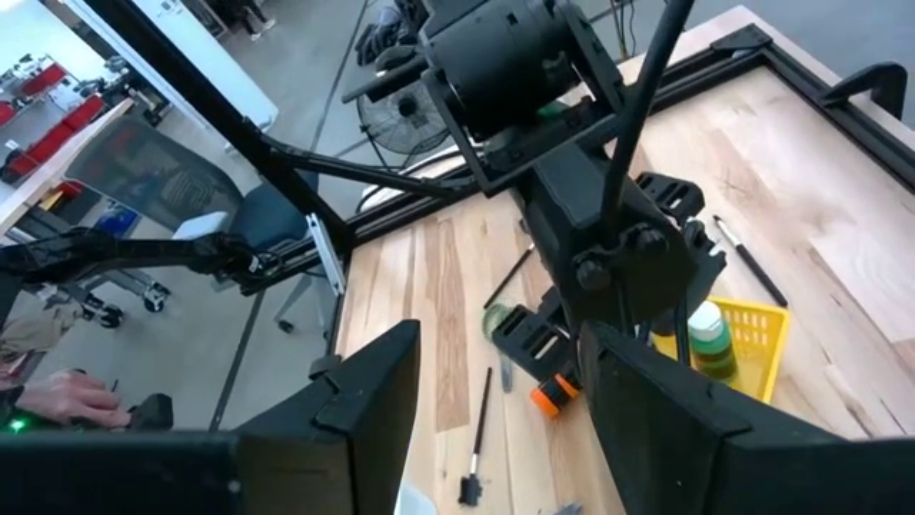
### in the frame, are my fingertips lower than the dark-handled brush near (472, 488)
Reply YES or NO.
NO.

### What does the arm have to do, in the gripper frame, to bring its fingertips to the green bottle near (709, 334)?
Shift 0.188 meters to the right, 0.127 meters down and 0.225 meters forward.

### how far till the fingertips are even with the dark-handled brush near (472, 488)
Around 0.268 meters to go.

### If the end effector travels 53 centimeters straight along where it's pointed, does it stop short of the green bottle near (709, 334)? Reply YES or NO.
NO

